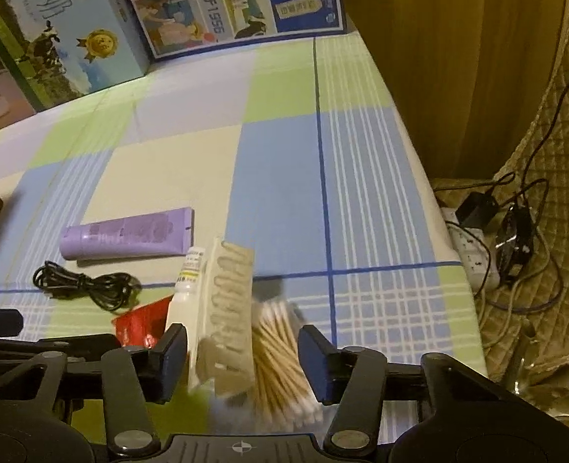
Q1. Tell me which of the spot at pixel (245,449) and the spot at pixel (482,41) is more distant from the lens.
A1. The spot at pixel (482,41) is more distant.

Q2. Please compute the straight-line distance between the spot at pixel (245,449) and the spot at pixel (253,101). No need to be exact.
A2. About 37 centimetres.

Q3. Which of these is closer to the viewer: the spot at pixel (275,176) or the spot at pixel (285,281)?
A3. The spot at pixel (285,281) is the nearer one.

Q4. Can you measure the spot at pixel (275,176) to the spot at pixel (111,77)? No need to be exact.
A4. Best guess: 33 centimetres.

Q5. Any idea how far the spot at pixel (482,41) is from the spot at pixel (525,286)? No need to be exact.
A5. Looks like 43 centimetres.

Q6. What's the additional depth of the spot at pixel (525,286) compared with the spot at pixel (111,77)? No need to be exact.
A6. by 8 centimetres

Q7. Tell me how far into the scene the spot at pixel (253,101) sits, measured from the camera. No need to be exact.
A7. Approximately 37 centimetres.

